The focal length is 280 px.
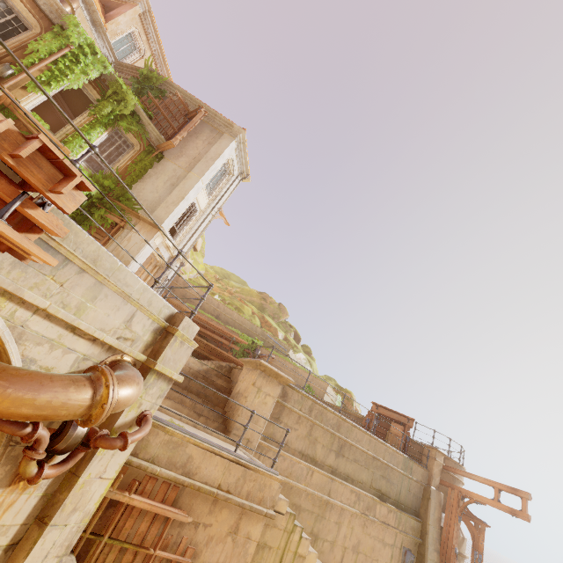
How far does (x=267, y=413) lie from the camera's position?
9.27 m

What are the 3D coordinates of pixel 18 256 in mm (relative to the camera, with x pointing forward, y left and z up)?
(3076, 2869, 274)

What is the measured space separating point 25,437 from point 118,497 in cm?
238

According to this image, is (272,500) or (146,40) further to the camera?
(146,40)

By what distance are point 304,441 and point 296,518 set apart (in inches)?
92.2

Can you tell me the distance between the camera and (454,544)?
12.6 m

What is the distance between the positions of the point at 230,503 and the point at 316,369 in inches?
1097

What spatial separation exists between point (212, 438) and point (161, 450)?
236cm

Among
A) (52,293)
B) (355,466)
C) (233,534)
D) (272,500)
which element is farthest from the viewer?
(355,466)

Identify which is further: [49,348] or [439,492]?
[439,492]

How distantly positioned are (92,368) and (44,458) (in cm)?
146

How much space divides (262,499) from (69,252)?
6466 mm

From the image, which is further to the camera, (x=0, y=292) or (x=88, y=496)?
(x=88, y=496)

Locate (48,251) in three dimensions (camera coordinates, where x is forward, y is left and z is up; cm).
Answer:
(348, 287, 37)

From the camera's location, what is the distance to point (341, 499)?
35.2ft

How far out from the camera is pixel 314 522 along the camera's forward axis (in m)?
9.96

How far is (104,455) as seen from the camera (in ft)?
14.5

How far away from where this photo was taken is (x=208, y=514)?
5.79 meters

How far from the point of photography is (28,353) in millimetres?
3490

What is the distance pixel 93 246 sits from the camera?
4004 millimetres

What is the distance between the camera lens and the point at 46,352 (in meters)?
3.65

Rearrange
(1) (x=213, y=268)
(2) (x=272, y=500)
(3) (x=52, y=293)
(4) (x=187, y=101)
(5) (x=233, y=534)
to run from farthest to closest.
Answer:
(1) (x=213, y=268) > (4) (x=187, y=101) > (2) (x=272, y=500) > (5) (x=233, y=534) > (3) (x=52, y=293)

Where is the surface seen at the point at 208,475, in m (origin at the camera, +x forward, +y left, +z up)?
(5.92, 1.53, -4.08)
